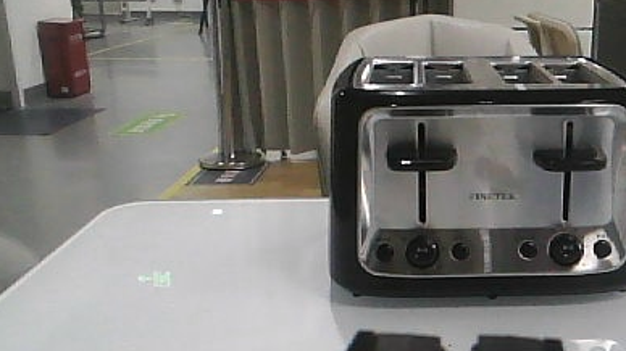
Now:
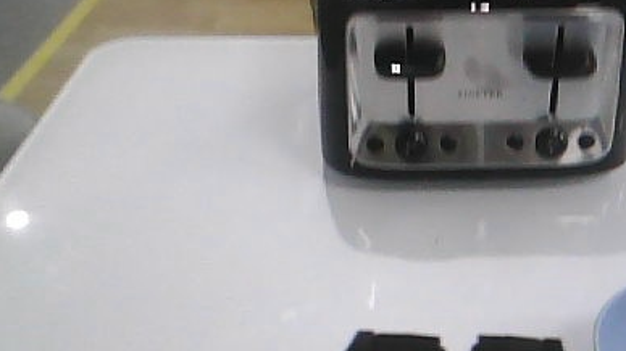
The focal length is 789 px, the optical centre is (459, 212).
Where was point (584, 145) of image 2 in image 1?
[601, 254]
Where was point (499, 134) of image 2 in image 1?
[512, 240]
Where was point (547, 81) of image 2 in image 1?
[559, 178]
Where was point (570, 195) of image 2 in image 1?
[590, 307]
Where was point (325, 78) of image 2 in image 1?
[335, 181]
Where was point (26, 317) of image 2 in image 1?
out of view
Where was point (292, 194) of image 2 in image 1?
[297, 309]
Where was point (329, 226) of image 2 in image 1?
[335, 334]
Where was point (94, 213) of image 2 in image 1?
[85, 328]
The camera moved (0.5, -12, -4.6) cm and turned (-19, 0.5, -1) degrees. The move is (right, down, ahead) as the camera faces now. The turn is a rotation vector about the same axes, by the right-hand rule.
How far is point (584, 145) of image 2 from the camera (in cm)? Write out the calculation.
In image 1: (601, 254)
Lens distortion: small
Without the rotation = (601, 254) rotated by (19, -0.5, 1) degrees = (601, -11)
Disparity in y = -11 - 145 = -156 px
Pixels from centre = -11 - 212 = -223 px
Depth = (focal length * move down - pixels from centre * move ahead) / disparity = (789 * (-12) - (-223) * (-4.6)) / (-156) = (-9468 - 1025.8) / (-156) = -10493.8 / (-156) = 67.3 cm
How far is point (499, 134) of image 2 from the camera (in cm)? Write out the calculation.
In image 1: (512, 240)
Lens distortion: small
Without the rotation = (512, 240) rotated by (19, -0.5, 1) degrees = (509, -28)
Disparity in y = -28 - 134 = -162 px
Pixels from centre = -28 - 212 = -240 px
Depth = (focal length * move down - pixels from centre * move ahead) / disparity = (789 * (-12) - (-240) * (-4.6)) / (-162) = (-9468 - 1104) / (-162) = -10572 / (-162) = 65.3 cm
